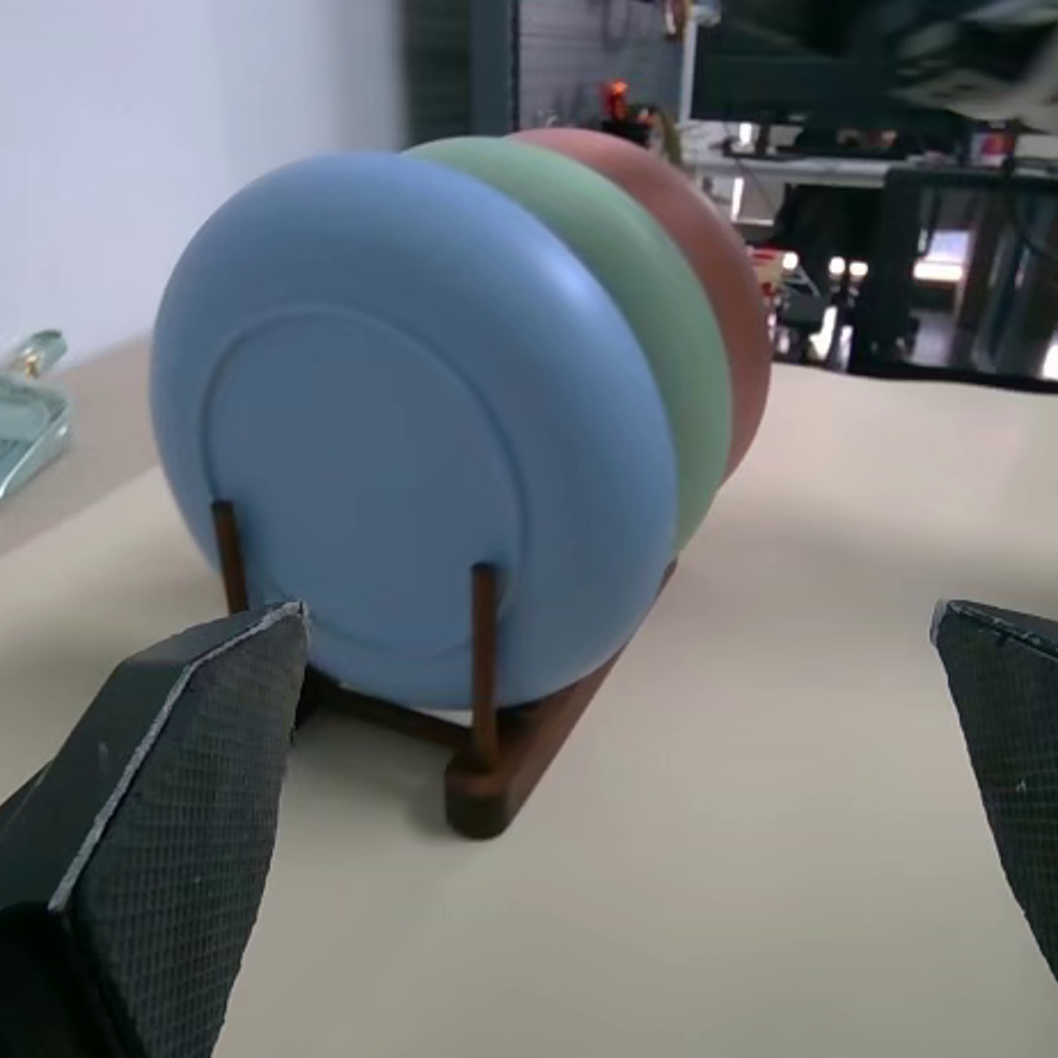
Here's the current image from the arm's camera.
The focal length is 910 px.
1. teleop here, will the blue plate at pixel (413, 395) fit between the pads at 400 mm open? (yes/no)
Yes
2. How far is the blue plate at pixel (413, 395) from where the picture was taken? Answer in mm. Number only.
252
